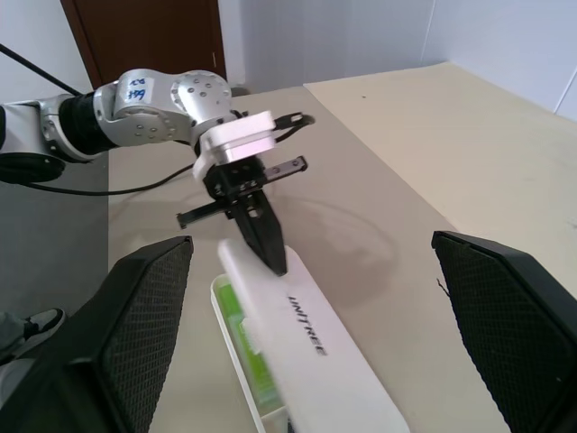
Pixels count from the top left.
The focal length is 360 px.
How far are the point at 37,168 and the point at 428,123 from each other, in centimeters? The distance is about 57.8 cm.
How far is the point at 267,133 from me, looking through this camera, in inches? Maybe 11.4 in.
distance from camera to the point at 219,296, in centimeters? Approximately 33.8 cm.
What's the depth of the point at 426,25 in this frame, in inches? Close to 33.0 in.
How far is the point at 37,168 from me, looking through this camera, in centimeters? It's about 33.4 cm away.
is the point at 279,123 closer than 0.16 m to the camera No
